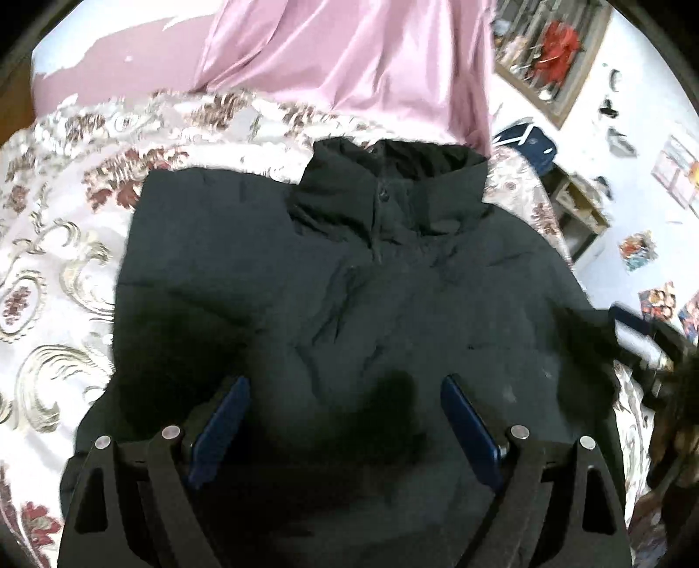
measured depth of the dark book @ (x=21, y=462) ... no dark book in view
dark padded jacket visible ... YES
viewer distance to the surface at (x=333, y=91) ... 74.6 cm
